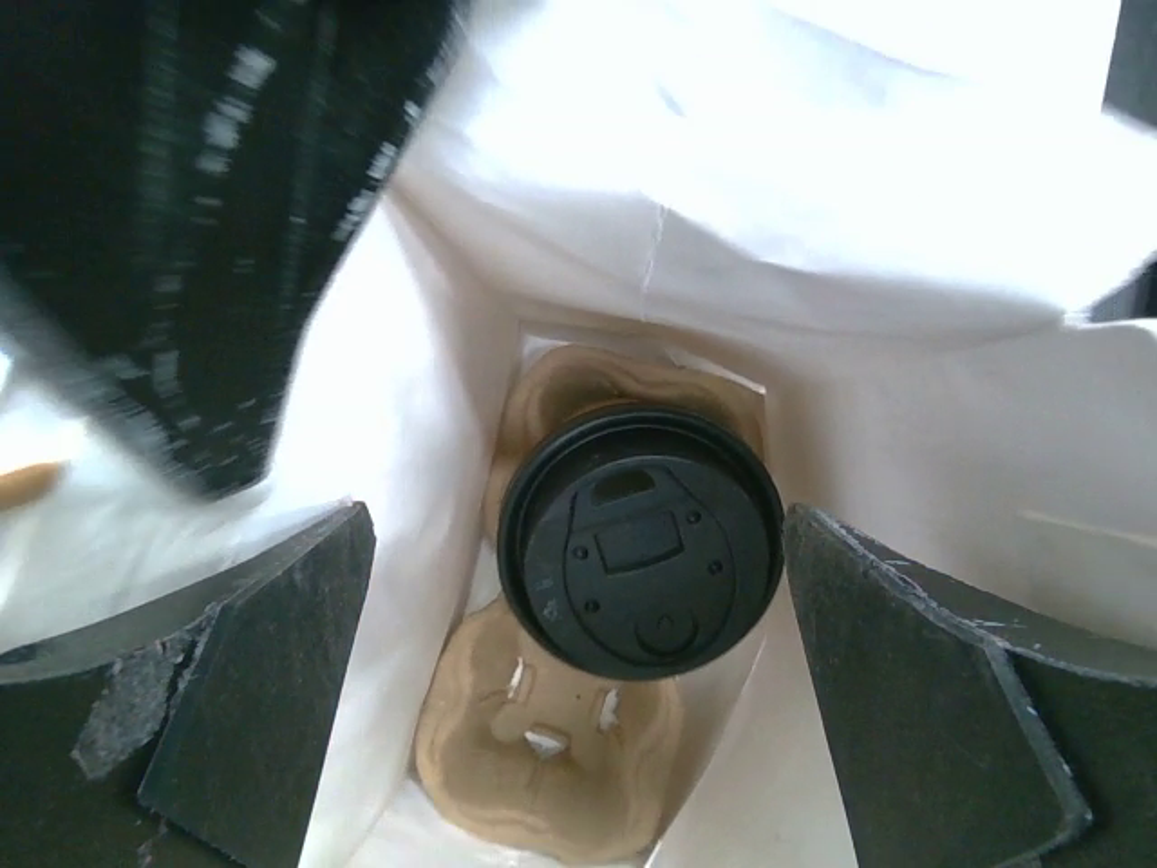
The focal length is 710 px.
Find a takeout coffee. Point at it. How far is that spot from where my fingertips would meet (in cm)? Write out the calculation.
Where the fingertips would meet: at (575, 523), depth: about 14.9 cm
Takeout coffee: at (640, 543), depth: about 20.8 cm
Ahead = object depth - fingertip depth = 20.8 - 14.9 = 5.9 cm
Right of the fingertips: about 1.8 cm
Down from the fingertips: about 1.3 cm
Distance = sqrt(ahead^2 + right^2 + down^2) = sqrt(5.9^2 + 1.8^2 + 1.3^2) = 6.3 cm
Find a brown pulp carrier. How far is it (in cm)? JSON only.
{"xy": [552, 771], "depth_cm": 31.7}
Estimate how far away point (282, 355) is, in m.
0.100
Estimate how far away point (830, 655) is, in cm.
12.3
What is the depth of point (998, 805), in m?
0.075
